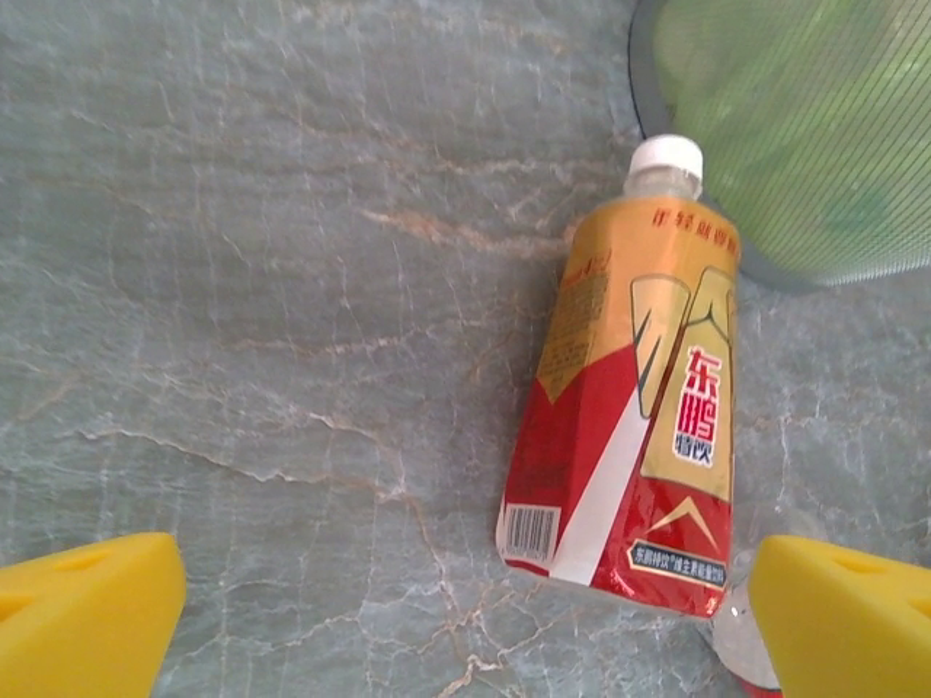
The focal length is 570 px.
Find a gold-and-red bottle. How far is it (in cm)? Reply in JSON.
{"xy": [616, 505], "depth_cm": 16.7}
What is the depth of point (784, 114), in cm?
24.2
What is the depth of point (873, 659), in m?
0.069
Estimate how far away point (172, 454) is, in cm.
17.0
